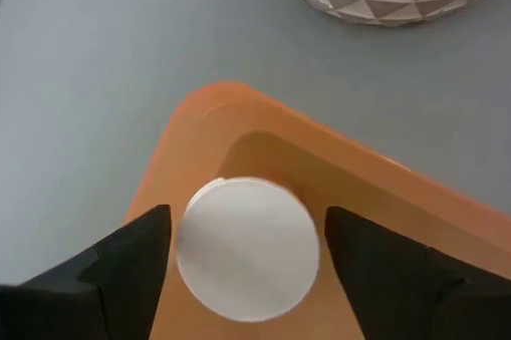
Operator: how far do my fingers have to go to hit the white cap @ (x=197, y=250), each way
Report lengths in cm.
Robot: 1.7 centimetres to the left / 0.4 centimetres down / 1.2 centimetres back
Operator: how far left right up down to get on the white-capped medicine bottle
Report lengths in cm.
Robot: 0.2 centimetres to the left / 0.1 centimetres down
